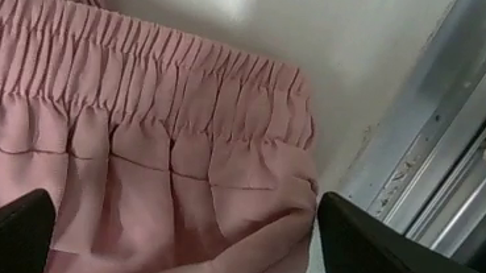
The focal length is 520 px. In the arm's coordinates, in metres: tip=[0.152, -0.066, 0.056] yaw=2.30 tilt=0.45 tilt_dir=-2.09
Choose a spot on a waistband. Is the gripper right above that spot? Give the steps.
Waistband: at (87, 58)
Going straight down, the gripper lands at: (193, 175)
Error right in the picture ≈ -0.030 m
Error up in the picture ≈ 0.038 m
Picture right, in the arm's axes = (cos(yaw), sin(yaw)) = (cos(2.30), sin(2.30)) = (-0.666, 0.746)
Picture up, in the arm's axes = (-sin(yaw), cos(yaw)) = (-0.746, -0.666)
Move = error right × picture right + error up × picture up = -0.030 × (-0.666, 0.746) + 0.038 × (-0.746, -0.666) = (-0.008, -0.048) m
Target = tip + move = (0.152, -0.066) + (-0.008, -0.048) = (0.144, -0.114) m
Distance to move = √((-0.008)² + (-0.048)²) = 0.049 m
Lined up (within 0.02 m)? 0.049 ≥ 0.02, so no
